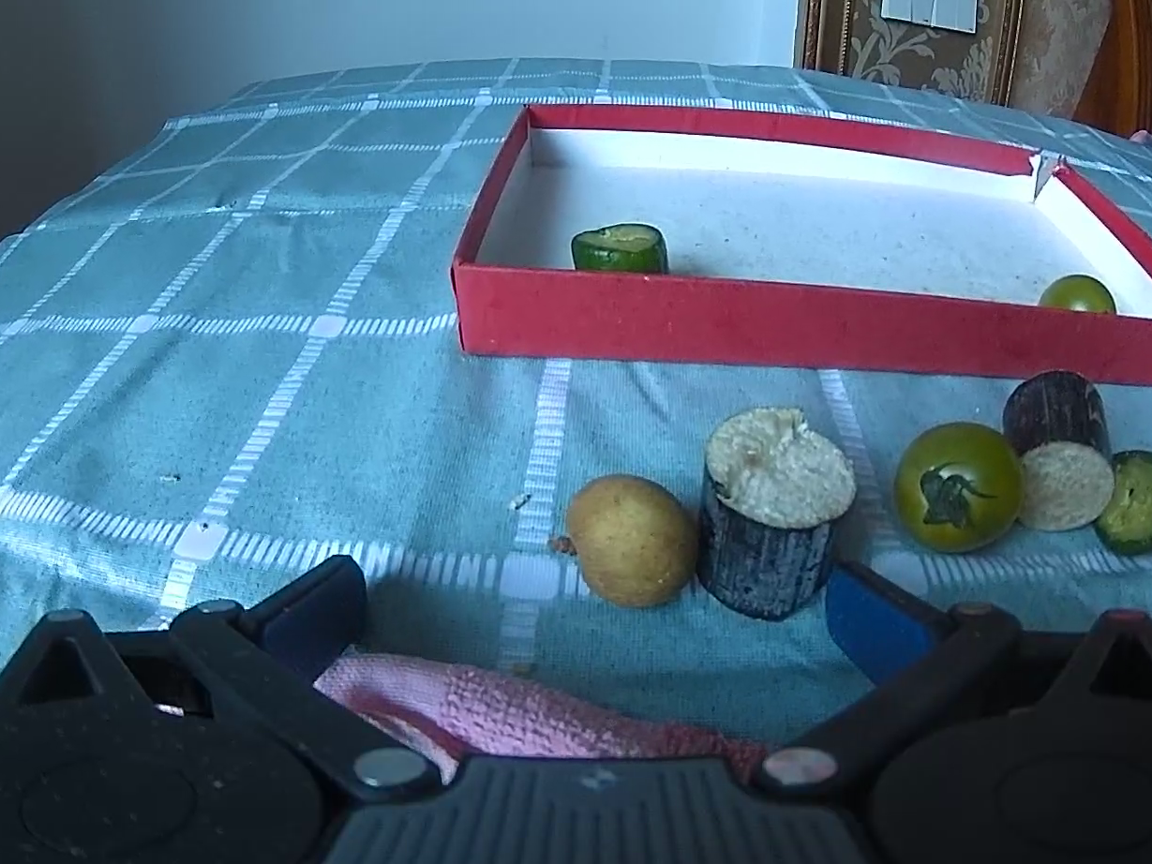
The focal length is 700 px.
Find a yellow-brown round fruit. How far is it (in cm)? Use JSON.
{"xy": [632, 553], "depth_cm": 14.0}
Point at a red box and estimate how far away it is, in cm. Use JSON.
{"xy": [832, 342], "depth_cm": 21.5}
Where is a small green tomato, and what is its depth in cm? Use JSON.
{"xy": [1078, 296], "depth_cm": 21.5}
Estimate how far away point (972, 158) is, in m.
0.349
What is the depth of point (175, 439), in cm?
19.2
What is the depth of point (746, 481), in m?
0.144
